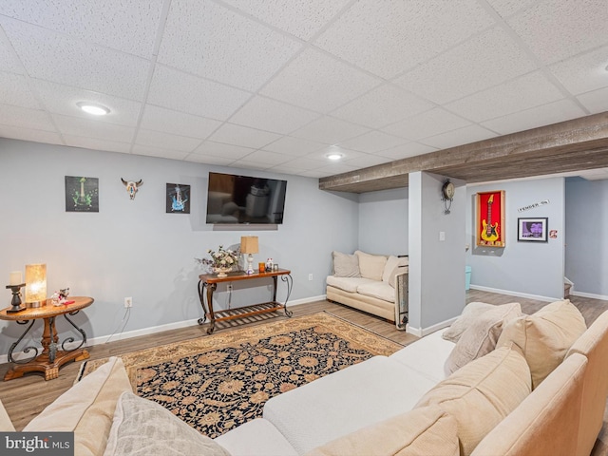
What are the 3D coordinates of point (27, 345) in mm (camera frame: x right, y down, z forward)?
(-3013, 1276, 3029)

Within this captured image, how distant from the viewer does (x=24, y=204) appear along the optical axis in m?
3.03

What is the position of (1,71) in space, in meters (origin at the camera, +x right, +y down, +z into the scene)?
(-1.78, -0.92, 1.64)

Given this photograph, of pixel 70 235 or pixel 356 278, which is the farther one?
pixel 356 278

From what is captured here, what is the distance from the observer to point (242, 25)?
129cm

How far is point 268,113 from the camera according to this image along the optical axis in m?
2.29

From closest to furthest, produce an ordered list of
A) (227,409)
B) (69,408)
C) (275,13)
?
(69,408), (275,13), (227,409)

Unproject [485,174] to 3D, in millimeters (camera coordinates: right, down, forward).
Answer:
(2629, -776, 4023)

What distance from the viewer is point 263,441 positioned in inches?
49.2

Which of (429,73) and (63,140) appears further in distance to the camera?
(63,140)

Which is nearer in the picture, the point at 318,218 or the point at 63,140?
the point at 63,140

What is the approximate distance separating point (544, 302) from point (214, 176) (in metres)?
6.37

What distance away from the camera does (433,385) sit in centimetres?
165

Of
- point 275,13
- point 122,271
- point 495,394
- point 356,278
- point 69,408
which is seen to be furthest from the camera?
point 356,278

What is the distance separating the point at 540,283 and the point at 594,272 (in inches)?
48.9

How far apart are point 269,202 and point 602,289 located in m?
6.80

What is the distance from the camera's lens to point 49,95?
1954 millimetres

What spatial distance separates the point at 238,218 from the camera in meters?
4.29

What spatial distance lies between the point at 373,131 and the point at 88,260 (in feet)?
11.8

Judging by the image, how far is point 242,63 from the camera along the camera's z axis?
158cm

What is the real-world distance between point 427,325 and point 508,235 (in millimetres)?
3673

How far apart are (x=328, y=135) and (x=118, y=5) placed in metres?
1.95

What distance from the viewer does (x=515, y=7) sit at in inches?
46.3
